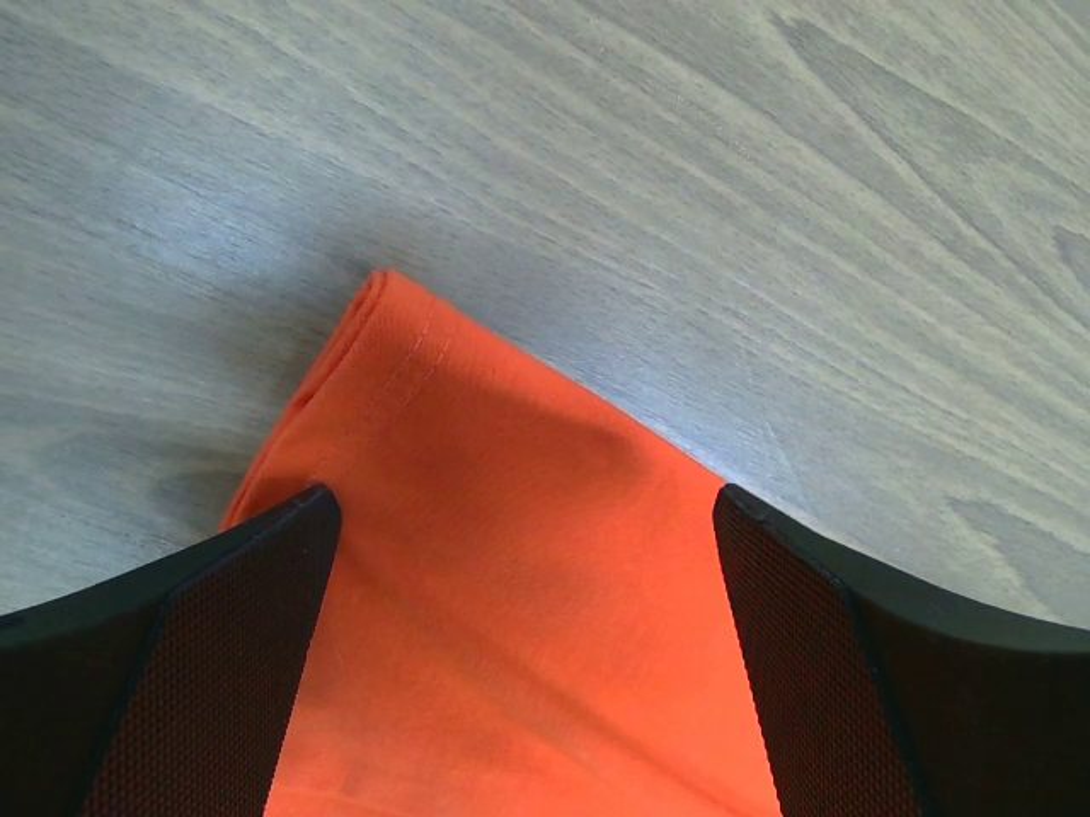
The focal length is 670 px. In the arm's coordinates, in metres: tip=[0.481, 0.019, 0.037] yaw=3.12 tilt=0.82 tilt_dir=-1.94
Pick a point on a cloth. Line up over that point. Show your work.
Cloth: pixel (528, 656)
Going straight down, the gripper lands at: (504, 487)
Error right in the picture ≈ 0.007 m
Error up in the picture ≈ -0.046 m
Picture right, in the arm's axes = (cos(yaw), sin(yaw)) = (cos(3.12), sin(3.12)) = (-1.000, 0.022)
Picture up, in the arm's axes = (-sin(yaw), cos(yaw)) = (-0.022, -1.000)
Move = error right * picture right + error up * picture up = 0.007 * (-1.000, 0.022) + (-0.046) * (-0.022, -1.000) = (-0.006, 0.046) m
Target = tip + move = (0.481, 0.019) + (-0.006, 0.046) = (0.475, 0.065) m
Distance to move = sqrt((-0.006)^2 + 0.046^2) = 0.046 m
Lined up before the move (within 0.02 m)? 0.046 >= 0.02, so no
